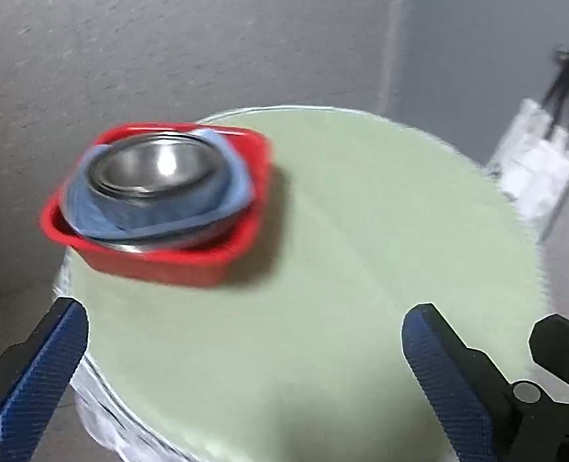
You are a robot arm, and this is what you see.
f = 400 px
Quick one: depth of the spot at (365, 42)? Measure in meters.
About 1.424 m.
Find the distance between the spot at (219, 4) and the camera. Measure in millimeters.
Around 1088 mm.
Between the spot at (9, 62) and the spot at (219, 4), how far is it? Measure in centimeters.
Roughly 66.4 cm.
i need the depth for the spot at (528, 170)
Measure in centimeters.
99.1 cm or so.
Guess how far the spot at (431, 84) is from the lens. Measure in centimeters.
139.6 cm from the camera.
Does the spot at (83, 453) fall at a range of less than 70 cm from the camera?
no
